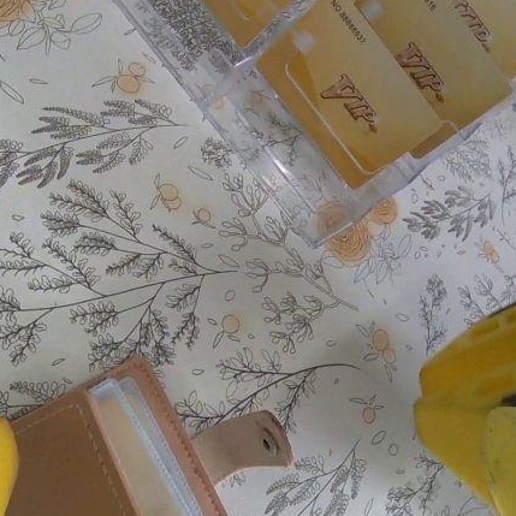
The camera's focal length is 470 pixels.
Relative to my fingers, the tan credit card at (x=345, y=87) is on my right.
In this camera frame, the fingers aim at the gold credit card at (x=407, y=9) once they move up.
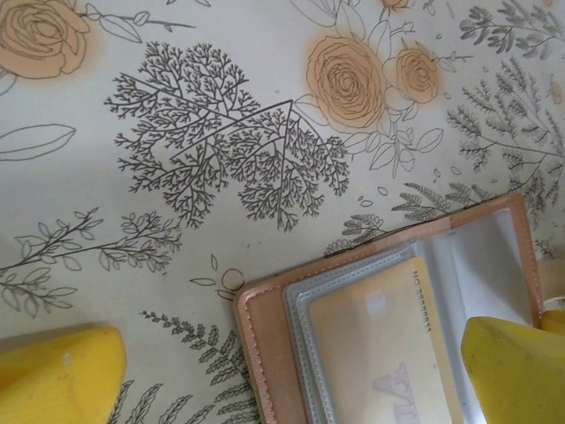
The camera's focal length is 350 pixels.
Relative to my fingers, the tan credit card at (x=377, y=330) is on my right.
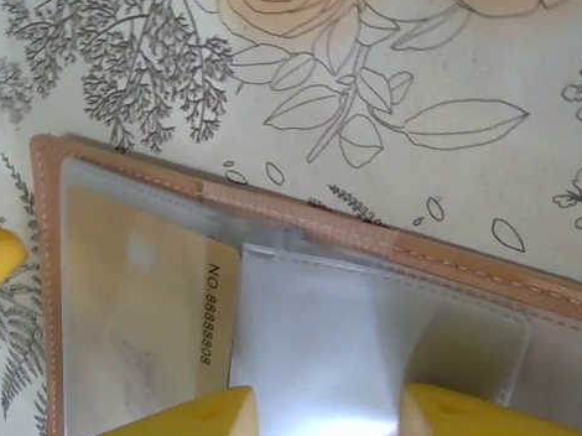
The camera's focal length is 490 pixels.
Relative to my fingers, the tan credit card at (x=149, y=285) is on my left.
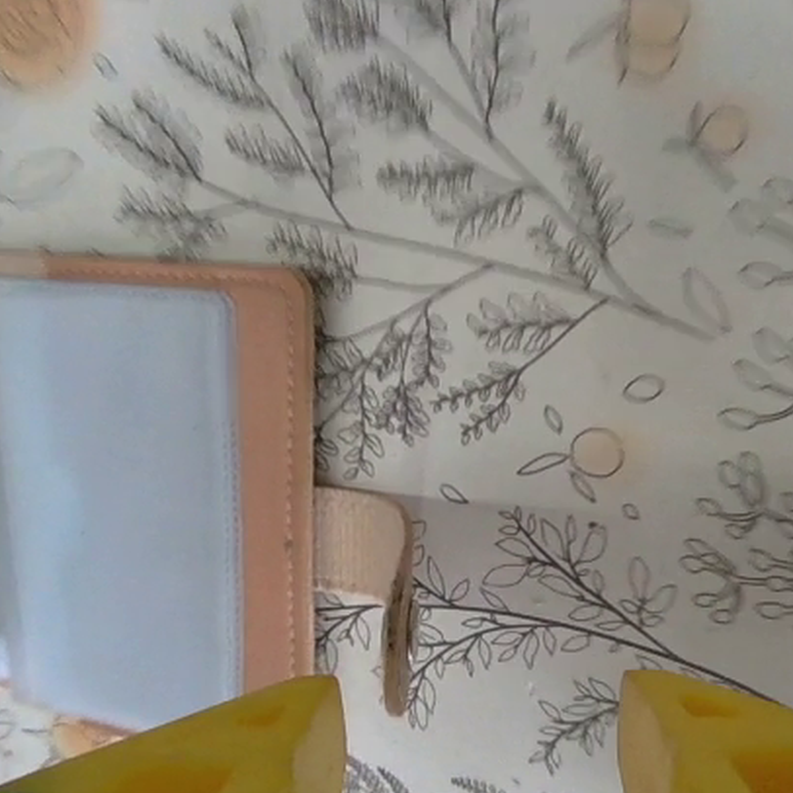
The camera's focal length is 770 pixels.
Relative to my fingers, the card holder at (x=79, y=430) is on my left.
